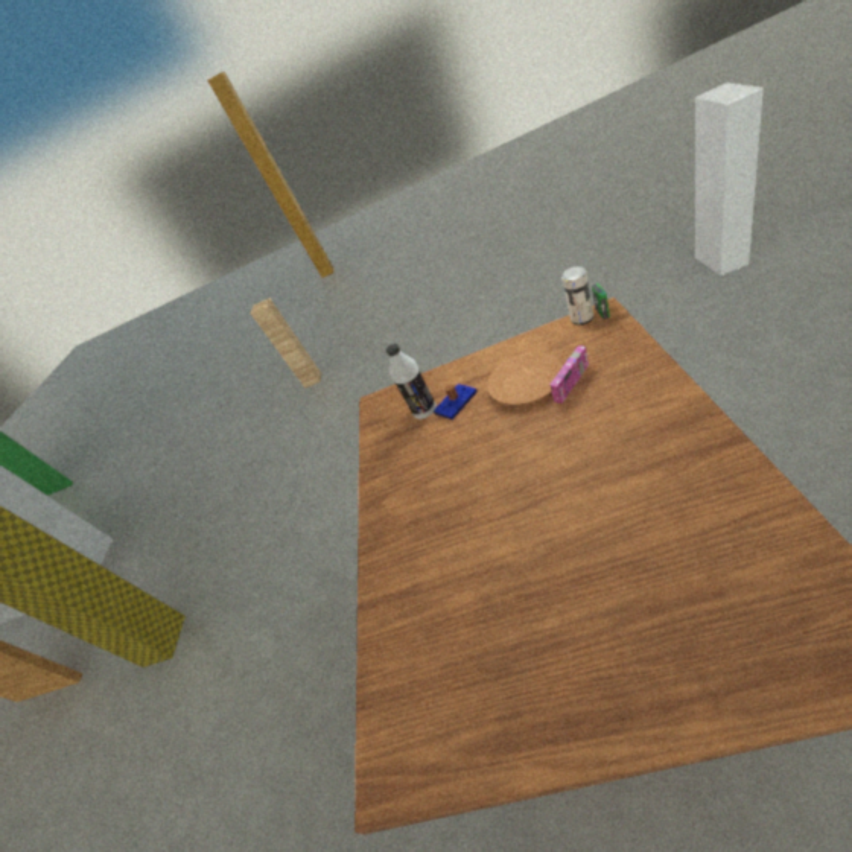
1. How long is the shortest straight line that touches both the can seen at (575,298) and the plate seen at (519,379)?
13.1 centimeters
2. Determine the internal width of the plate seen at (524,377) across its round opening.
17.1 centimeters
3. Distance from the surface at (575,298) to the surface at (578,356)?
18.2 centimeters
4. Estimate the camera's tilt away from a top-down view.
51 deg
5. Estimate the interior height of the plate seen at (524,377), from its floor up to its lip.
1.8 centimeters
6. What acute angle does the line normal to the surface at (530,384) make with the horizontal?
90 deg
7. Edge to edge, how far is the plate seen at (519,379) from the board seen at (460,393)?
3.1 centimeters
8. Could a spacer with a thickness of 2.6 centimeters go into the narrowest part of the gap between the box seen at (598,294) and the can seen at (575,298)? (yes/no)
no
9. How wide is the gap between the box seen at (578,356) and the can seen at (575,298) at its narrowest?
14.3 centimeters
